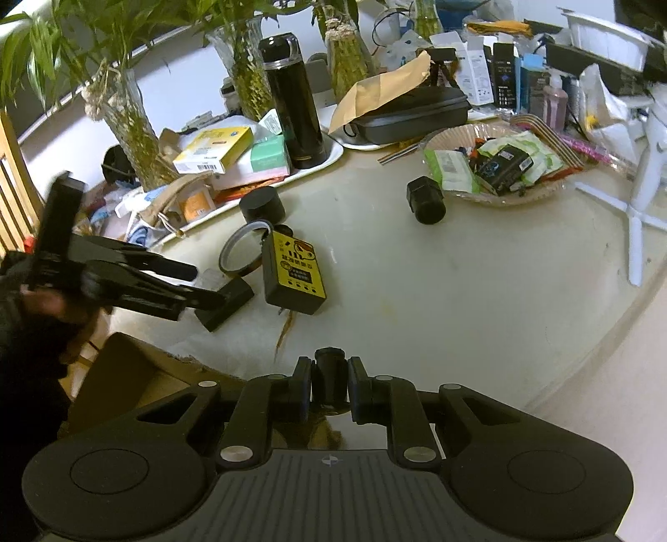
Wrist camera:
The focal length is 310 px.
Q: From the viewpoint of this shot, is the small black cylinder @ x=329, y=382 under 300 millimetres away?
(A) Yes
(B) No
A: A
Q: What's the z-distance of the black flask @ x=292, y=104 from the camera?
(A) 427 millimetres
(B) 681 millimetres
A: A
Q: depth from camera for the round tabletop @ x=480, y=271
(A) 80 millimetres
(B) 155 millimetres
(C) 301 millimetres
A: C
Q: What distance separates the small black cylinder @ x=329, y=382 from the black flask @ x=292, y=104?
(A) 676 millimetres
(B) 453 millimetres
(C) 303 millimetres
(D) 203 millimetres
A: B
Q: Distance of the point at x=419, y=65 from the lens?
(A) 392 millimetres
(B) 835 millimetres
(C) 572 millimetres
A: A
Q: Tell me the distance between the round tabletop @ x=480, y=271 and the point at x=135, y=280.
(A) 93 millimetres
(B) 595 millimetres
(C) 173 millimetres
(D) 321 millimetres
A: D
Q: How far from the camera would you say the point at x=394, y=263 is?
(A) 172 millimetres
(B) 336 millimetres
A: B
